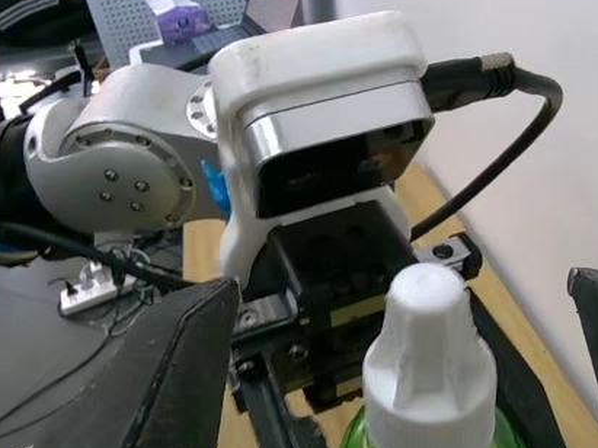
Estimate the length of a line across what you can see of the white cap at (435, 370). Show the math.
True span ≈ 2.5 cm
Edges: (364, 370), (495, 370)
Span in the image = 495 - 364 = 131 px
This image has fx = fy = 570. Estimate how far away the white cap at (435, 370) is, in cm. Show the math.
Distance from the camera = focal length · true span / span in the image = 570 · 2.5 / 131 = 10.9 cm
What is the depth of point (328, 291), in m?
0.149
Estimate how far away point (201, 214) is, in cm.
24.6
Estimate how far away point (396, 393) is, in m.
0.106
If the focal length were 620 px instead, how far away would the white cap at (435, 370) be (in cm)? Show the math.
Distance from the camera = focal length · true span / span in the image = 620 · 2.5 / 131 = 11.8 cm
